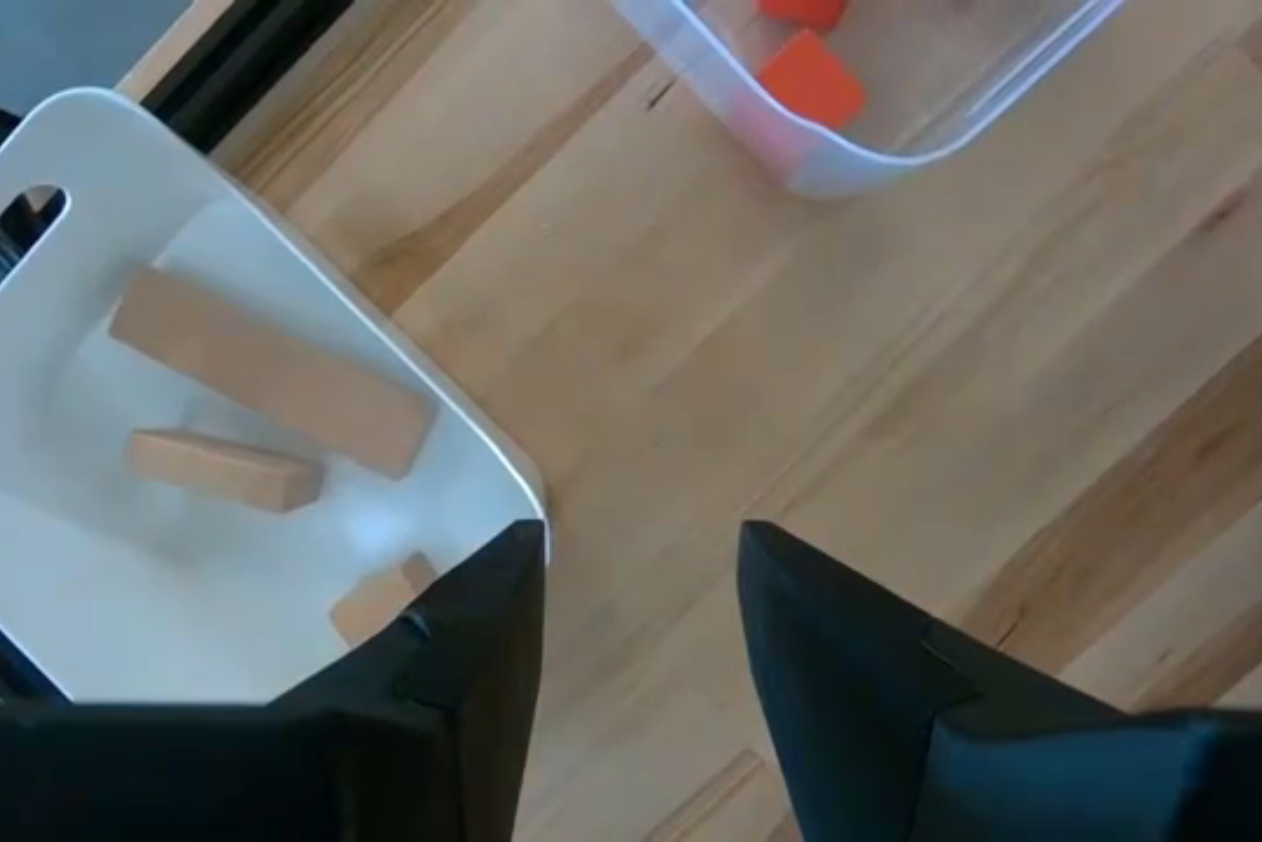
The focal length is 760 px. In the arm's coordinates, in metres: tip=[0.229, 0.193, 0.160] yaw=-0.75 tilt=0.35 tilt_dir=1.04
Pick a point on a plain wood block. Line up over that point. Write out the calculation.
Plain wood block: pixel (176, 323)
Where the gripper would land: (652, 477)
Error right in the image ≈ -0.178 m
Error up in the image ≈ 0.059 m
Image right, in the arm's axes = (cos(yaw), sin(yaw)) = (cos(-0.75), sin(-0.75)) = (0.732, -0.682)
Image up, in the arm's axes = (-sin(yaw), cos(yaw)) = (0.682, 0.732)
Move = error right × image right + error up × image up = -0.178 × (0.732, -0.682) + 0.059 × (0.682, 0.732) = (-0.090, 0.165) m
Goal = tip + move = (0.229, 0.193) + (-0.090, 0.165) = (0.139, 0.358) m
Distance to move = √((-0.090)² + 0.165²) = 0.188 m
Lined up before the move (within 0.02 m)? 0.188 ≥ 0.02, so no
